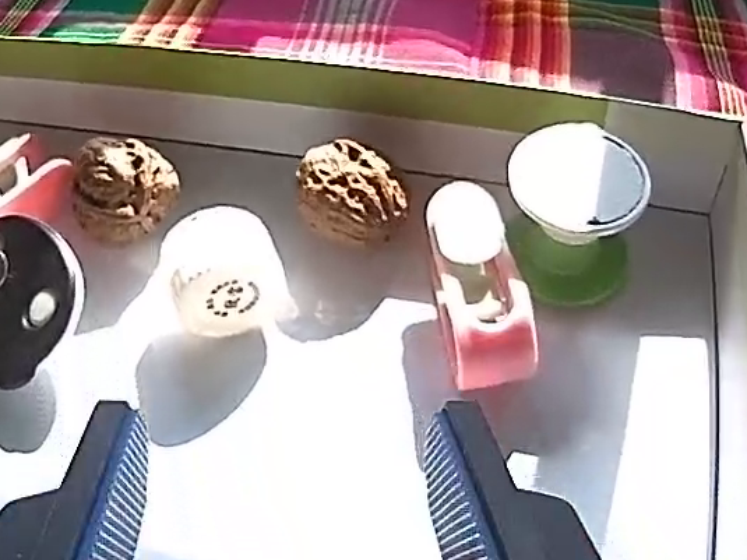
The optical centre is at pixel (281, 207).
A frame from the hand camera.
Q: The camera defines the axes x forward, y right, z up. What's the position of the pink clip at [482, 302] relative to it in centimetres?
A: (18.6, 4.5, -2.1)
